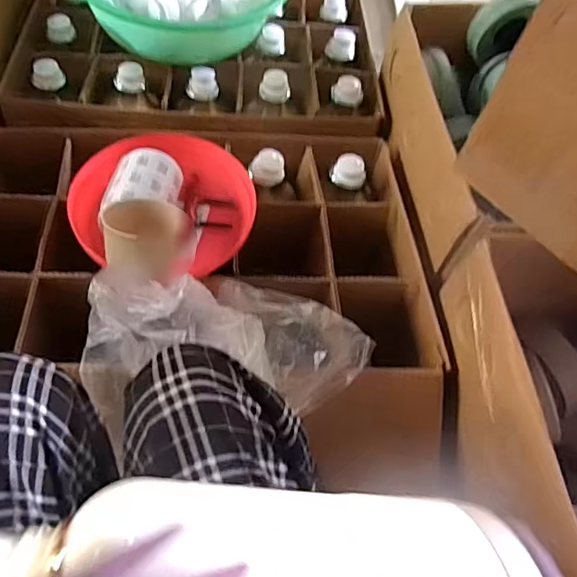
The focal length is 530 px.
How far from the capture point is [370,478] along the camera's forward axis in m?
0.614

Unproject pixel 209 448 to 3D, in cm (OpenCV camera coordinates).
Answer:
(-5.3, 10.6, 35.7)

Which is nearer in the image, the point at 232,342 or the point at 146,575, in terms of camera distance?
the point at 146,575

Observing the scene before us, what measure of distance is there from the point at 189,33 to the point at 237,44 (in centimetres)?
8.3

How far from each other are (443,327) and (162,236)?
1.210 ft

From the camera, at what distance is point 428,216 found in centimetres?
75.0

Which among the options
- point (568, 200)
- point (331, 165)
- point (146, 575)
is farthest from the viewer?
point (331, 165)

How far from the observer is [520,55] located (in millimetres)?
514

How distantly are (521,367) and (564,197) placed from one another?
178 millimetres

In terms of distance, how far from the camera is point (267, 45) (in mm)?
917

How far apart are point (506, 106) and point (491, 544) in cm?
42.7

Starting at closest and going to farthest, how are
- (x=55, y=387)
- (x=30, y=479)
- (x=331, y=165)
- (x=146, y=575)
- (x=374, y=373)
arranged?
(x=146, y=575)
(x=30, y=479)
(x=55, y=387)
(x=374, y=373)
(x=331, y=165)

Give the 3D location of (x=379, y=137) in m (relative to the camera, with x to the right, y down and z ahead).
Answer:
(0.143, -0.239, 0.839)

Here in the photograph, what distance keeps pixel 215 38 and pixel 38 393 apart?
2.250 ft

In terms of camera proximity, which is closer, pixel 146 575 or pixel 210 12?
pixel 146 575

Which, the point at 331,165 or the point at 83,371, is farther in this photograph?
the point at 331,165

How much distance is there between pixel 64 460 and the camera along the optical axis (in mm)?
363

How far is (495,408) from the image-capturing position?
56.7 centimetres

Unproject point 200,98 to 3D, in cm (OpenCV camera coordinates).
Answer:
(-14.5, -31.4, 84.9)

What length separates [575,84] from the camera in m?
0.484

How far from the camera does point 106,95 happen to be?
33.96 inches

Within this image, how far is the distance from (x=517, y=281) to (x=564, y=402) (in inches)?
6.73

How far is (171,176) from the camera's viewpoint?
0.664m
